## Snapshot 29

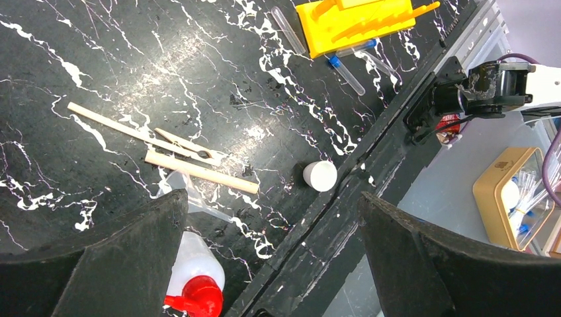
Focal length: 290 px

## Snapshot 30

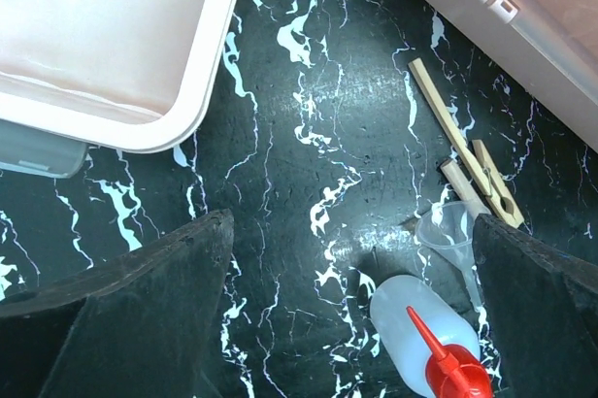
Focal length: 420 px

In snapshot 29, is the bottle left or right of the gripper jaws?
left
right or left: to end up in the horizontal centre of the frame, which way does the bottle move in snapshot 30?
left
